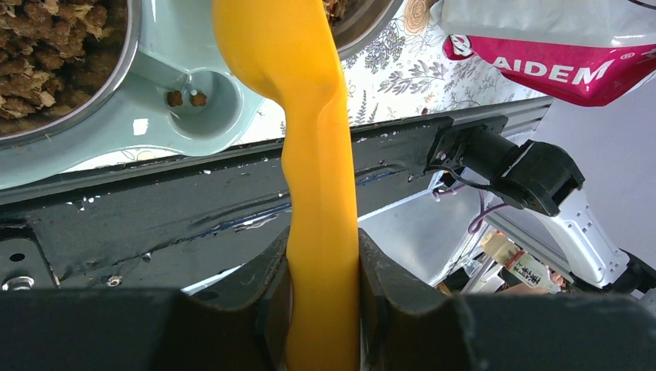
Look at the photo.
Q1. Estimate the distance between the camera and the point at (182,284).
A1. 11.7 inches

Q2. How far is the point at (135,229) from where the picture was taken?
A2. 9.3 inches

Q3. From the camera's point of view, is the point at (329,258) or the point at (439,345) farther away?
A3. The point at (329,258)

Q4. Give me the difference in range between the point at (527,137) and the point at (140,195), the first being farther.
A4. 19.2 inches

